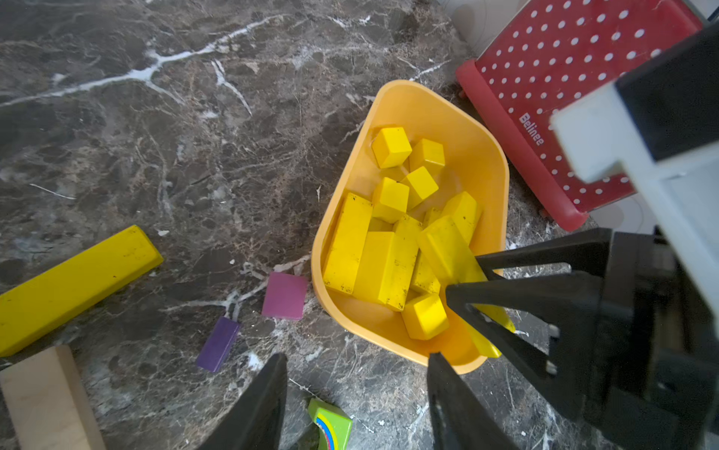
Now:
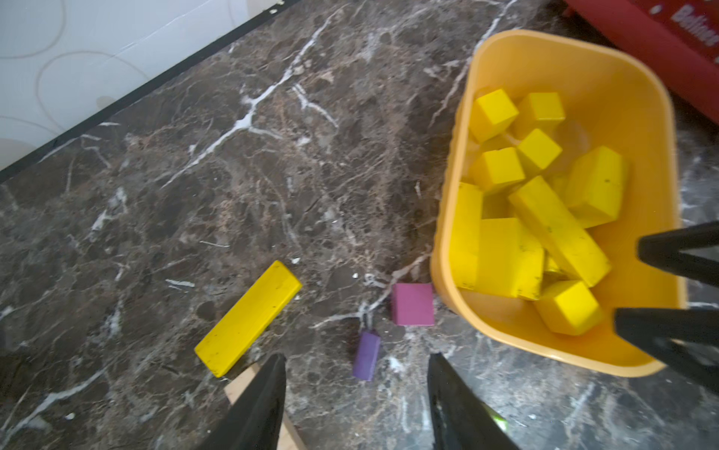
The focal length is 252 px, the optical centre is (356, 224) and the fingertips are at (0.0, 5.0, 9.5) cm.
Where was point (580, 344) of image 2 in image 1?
[427, 347]
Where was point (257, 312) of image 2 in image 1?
[88, 280]
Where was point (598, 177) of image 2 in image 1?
[459, 214]
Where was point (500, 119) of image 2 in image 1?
[397, 151]
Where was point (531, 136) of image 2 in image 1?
[417, 171]
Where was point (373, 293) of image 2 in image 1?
[248, 283]
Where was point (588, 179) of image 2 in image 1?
[453, 213]
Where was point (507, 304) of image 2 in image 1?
[378, 312]
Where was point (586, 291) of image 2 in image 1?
[440, 305]
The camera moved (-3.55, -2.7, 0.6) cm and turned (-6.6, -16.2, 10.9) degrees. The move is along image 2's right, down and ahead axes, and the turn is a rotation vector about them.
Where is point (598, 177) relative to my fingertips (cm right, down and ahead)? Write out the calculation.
In image 1: (459, 214)
Lens distortion: small
Without the rotation = (459, 214) rotated by (6.6, 16.2, -10.9) degrees = (551, 149)
Shift in x = 551 - 598 = -47 px
Pixels from centre = 551 - 356 = 195 px
Depth = (focal length * move right - pixels from centre * move ahead) / shift = (252 * (-3.55) - 195 * 0.6) / (-47) = (-894.6 - 117) / (-47) = -1011.6 / (-47) = 21.5 cm
Right of the camera ~ 20.8 cm
Down from the camera ~ -3.7 cm
Offset = (right, down, depth) - fingertips = (20.8, -3.7, 21.5) - (0.0, 5.0, 9.5) = (20.8, -8.7, 12.0) cm
Between the fingers? no
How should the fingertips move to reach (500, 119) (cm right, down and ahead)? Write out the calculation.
In image 1: (397, 151)
Lens distortion: small
Without the rotation = (397, 151) rotated by (6.6, 16.2, -10.9) degrees = (459, 96)
Shift in x = 459 - 500 = -41 px
Pixels from centre = 459 - 356 = 103 px
Depth = (focal length * move right - pixels from centre * move ahead) / shift = (252 * (-3.55) - 103 * 0.6) / (-41) = (-894.6 - 61.8) / (-41) = -956.4 / (-41) = 23.3 cm
Right of the camera ~ 13.4 cm
Down from the camera ~ -9.1 cm
Offset = (right, down, depth) - fingertips = (13.4, -9.1, 23.3) - (0.0, 5.0, 9.5) = (13.4, -14.1, 13.8) cm
Between the fingers? no
